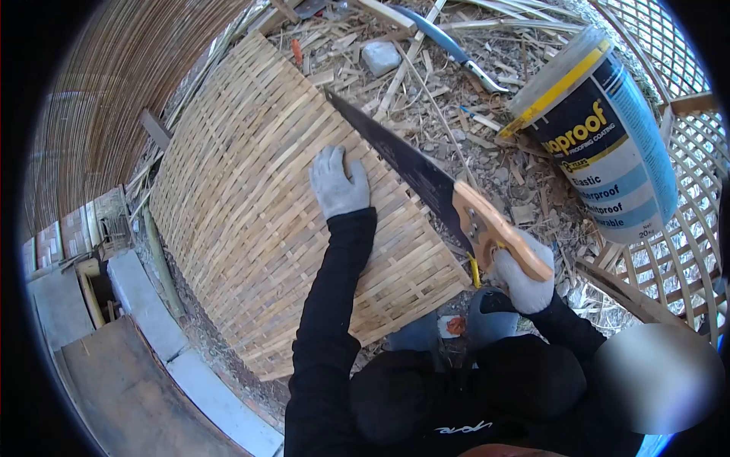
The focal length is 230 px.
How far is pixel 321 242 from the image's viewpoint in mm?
516

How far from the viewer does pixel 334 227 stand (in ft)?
1.485

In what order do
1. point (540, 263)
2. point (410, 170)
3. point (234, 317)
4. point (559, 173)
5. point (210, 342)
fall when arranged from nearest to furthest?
point (540, 263)
point (410, 170)
point (559, 173)
point (234, 317)
point (210, 342)

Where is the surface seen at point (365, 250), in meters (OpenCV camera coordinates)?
(-0.029, 0.047, 0.458)

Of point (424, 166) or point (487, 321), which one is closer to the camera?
point (424, 166)

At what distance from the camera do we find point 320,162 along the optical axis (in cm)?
44.8

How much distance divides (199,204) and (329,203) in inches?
21.14

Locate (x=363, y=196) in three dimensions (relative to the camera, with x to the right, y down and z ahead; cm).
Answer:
(-3.3, -5.7, 44.9)

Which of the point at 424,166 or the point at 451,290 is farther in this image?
the point at 451,290

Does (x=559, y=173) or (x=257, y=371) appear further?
(x=257, y=371)

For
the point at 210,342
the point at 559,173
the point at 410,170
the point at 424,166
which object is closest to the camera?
the point at 424,166

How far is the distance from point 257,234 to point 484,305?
0.606 meters

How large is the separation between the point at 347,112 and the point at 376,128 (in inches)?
4.04

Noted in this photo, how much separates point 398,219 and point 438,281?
0.157 metres

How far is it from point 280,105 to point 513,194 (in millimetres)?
595

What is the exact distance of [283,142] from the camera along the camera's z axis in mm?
499

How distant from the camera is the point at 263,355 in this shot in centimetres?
67.4

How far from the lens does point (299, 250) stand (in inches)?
20.94

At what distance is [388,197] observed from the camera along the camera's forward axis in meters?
0.467

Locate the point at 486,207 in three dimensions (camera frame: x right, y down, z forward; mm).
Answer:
(132, -24, 269)

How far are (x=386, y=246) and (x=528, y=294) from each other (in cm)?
29.8

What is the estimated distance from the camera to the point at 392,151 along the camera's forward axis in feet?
1.276

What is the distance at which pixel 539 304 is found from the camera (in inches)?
9.83
